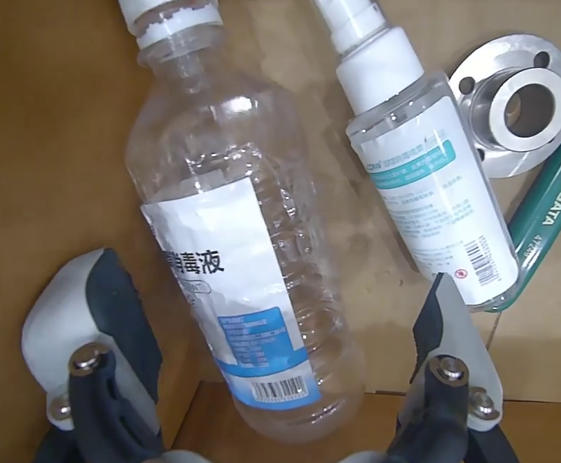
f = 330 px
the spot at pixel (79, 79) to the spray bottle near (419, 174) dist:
0.119 m.
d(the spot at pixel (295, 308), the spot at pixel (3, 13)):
0.121 m.
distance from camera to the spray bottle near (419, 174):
0.117 m.
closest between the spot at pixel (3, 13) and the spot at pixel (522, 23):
The spot at pixel (3, 13).
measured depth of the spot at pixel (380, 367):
0.200 m.
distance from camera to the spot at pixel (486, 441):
0.071 m.
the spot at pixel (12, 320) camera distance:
0.085 m.
